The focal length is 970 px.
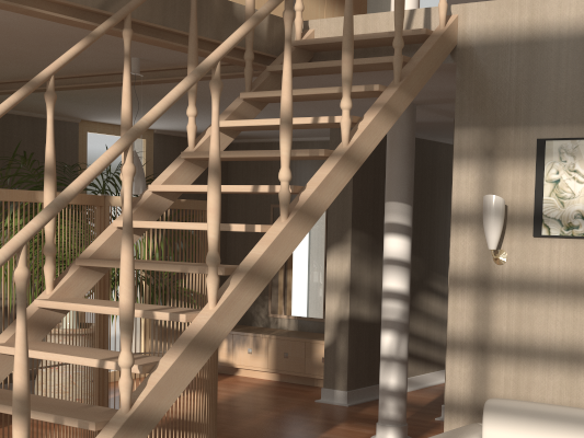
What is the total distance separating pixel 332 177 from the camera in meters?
4.24

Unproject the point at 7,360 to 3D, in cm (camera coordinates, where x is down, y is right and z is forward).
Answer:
(58, -115, 407)

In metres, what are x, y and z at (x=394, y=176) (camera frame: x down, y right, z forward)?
(-0.30, 0.72, 6.80)

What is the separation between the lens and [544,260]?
4759 millimetres

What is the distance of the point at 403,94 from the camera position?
4.69m

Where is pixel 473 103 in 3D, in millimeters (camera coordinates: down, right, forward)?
(-600, 942, 5030)

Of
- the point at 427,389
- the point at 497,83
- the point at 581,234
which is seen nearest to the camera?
the point at 581,234

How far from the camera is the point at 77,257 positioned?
4.44 metres

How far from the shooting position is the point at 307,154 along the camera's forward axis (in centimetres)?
437

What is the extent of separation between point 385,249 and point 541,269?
2.17 metres

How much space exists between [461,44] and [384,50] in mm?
481

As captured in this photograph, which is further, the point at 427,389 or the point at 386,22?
the point at 427,389

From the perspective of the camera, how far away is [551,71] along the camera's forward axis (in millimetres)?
4765

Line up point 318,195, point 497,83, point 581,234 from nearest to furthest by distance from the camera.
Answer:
point 318,195, point 581,234, point 497,83

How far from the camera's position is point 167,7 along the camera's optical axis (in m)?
4.96

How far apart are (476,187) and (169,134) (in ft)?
17.4

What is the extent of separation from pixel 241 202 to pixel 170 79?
4250 millimetres

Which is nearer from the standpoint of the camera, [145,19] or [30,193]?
[30,193]

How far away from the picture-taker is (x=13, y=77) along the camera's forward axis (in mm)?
7003

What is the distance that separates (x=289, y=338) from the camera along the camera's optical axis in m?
9.25

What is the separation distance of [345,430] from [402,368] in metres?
0.75

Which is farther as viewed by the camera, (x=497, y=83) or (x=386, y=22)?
(x=386, y=22)

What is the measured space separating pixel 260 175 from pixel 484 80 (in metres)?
5.43
